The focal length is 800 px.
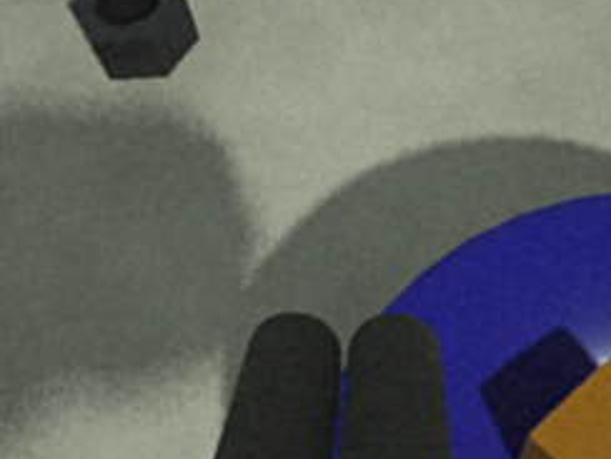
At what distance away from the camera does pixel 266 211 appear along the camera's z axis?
234 mm

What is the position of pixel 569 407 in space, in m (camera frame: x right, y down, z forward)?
(0.055, 0.037, 0.161)

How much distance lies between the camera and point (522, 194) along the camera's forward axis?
0.226m

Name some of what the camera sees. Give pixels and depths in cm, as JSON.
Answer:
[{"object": "block", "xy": [607, 452], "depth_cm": 15.5}, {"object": "nut", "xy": [128, 6], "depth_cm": 27.4}]

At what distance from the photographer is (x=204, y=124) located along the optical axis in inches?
9.98

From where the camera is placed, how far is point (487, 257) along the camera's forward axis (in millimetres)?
171

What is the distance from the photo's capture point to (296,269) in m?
0.223

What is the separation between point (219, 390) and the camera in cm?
20.7

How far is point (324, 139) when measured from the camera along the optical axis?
9.64 inches

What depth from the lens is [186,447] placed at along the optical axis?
20.0 cm
